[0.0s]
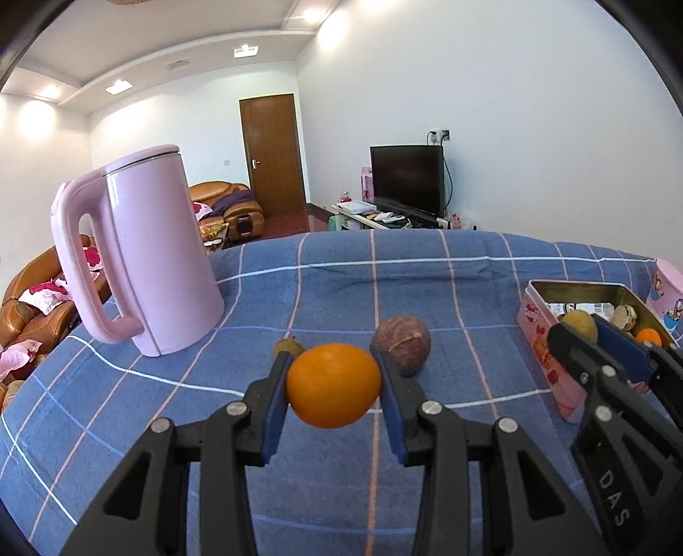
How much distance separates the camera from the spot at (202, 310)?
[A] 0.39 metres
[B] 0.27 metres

B

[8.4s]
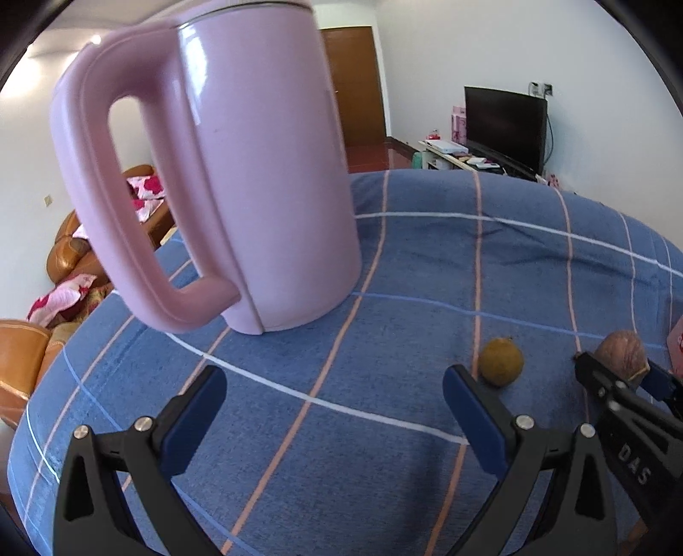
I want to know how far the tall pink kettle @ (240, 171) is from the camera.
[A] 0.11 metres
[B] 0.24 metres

A

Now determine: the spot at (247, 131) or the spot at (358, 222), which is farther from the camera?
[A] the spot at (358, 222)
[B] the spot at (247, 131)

A

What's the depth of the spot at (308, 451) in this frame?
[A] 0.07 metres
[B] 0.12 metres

B

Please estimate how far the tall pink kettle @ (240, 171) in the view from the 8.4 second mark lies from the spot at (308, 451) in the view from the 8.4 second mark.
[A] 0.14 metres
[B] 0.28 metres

A

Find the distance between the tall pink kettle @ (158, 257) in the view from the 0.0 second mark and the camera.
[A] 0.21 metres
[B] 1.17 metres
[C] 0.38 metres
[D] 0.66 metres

A

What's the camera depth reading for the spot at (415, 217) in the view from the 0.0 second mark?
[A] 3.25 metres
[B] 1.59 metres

B

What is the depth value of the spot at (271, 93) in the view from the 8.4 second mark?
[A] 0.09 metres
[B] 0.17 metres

A

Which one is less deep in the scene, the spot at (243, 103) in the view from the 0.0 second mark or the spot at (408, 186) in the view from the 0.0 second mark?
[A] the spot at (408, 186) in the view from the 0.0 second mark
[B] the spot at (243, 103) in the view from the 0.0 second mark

A

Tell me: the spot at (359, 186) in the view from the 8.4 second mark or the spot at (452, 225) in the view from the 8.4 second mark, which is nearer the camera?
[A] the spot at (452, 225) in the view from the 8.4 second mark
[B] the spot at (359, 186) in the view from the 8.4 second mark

A

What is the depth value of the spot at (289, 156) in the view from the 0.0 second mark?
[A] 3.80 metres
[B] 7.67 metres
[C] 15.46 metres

A

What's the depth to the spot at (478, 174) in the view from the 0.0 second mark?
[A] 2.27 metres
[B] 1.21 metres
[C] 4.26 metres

B

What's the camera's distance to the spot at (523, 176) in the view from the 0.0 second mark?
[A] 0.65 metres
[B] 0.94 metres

B

